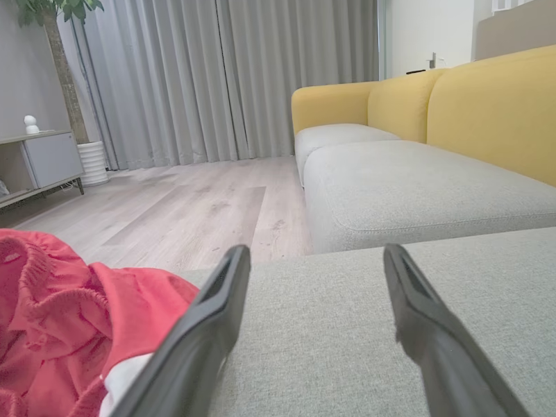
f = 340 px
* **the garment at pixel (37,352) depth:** 0.25 m
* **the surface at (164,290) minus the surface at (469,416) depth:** 0.20 m
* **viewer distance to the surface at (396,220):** 0.64 m
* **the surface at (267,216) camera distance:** 1.79 m
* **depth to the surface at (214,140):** 3.66 m
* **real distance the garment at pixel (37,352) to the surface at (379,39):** 3.72 m
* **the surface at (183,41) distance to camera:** 3.42 m
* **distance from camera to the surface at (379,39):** 3.31 m
